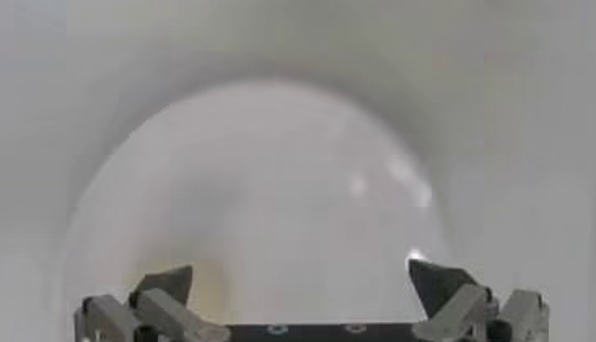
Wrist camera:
How far off is the plate near (x=259, y=186) from the spot at pixel (x=82, y=158)? No need to be exact. Answer in a sentence.
Answer:
That's roughly 14 centimetres.
Is the spot at pixel (x=354, y=18) more than 20 centimetres from where the picture was taken? Answer yes or no.
Answer:
Yes.
How far off is the plate near (x=259, y=186) from whoever took this picture? No need to be exact. Answer in a sentence.
Answer:
The camera is 43 centimetres from the plate near (x=259, y=186).
